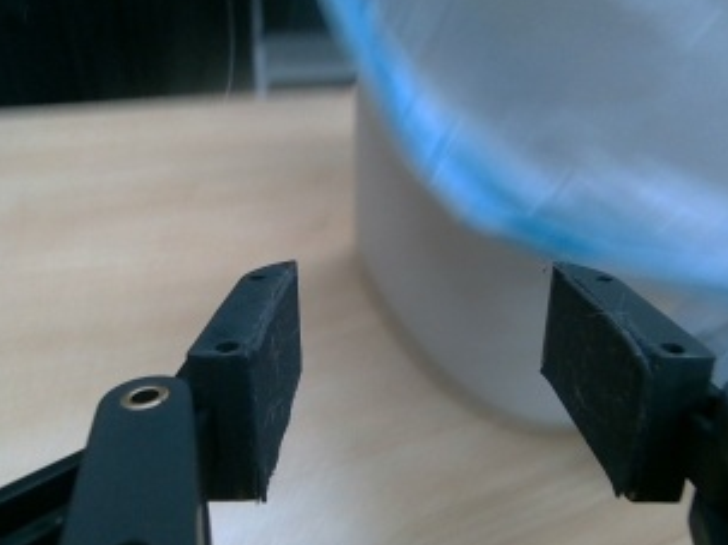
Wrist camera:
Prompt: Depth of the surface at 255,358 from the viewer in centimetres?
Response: I'd say 7.2 cm.

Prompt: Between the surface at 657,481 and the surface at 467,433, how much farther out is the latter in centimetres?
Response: Something like 13.5 cm.

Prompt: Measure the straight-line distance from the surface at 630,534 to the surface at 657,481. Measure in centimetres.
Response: It's about 13.1 cm.

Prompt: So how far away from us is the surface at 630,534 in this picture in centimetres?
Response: I'd estimate 17.7 cm.

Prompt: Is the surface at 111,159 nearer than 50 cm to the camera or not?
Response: yes

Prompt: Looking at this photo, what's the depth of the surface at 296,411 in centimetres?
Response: It's about 21.1 cm away.

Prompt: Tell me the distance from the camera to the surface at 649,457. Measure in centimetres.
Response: 7.1 cm, roughly.

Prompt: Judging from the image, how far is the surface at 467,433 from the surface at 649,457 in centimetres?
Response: Estimated: 14.1 cm.

